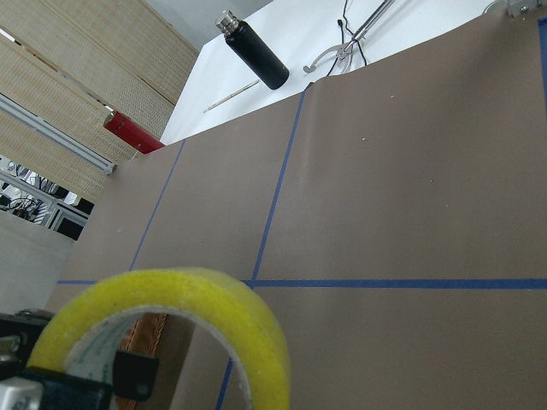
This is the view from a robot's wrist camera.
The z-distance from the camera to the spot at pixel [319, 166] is 643 millimeters.
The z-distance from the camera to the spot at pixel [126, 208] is 1076 millimeters.
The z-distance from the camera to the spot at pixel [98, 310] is 156 millimeters.
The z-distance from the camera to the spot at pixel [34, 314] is 240 millimeters.
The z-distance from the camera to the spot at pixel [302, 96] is 775 millimeters.
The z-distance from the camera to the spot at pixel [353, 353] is 449 millimeters.
